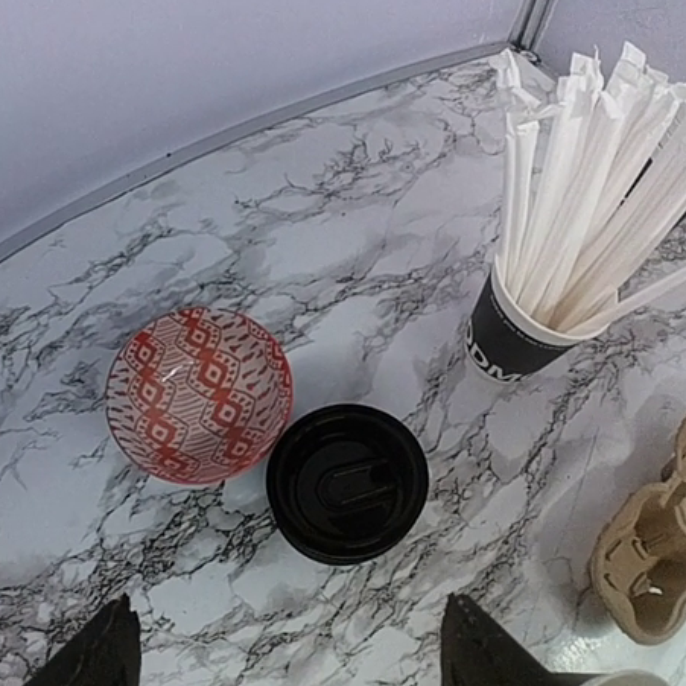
Camera distance of the lid in m? Format: JSON -> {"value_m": 0.299}
Camera distance of the black paper cup at 507,343 in m? Format: JSON -> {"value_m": 0.311}
Camera distance of the red-patterned round bowl in m? Format: JSON -> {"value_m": 0.361}
I'm curious how wide the lid is. Report lengths in m. Format: JSON -> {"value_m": 0.090}
How far is the lid at 347,470 to the red-patterned round bowl at 200,387 in m? Format: JSON -> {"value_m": 0.125}
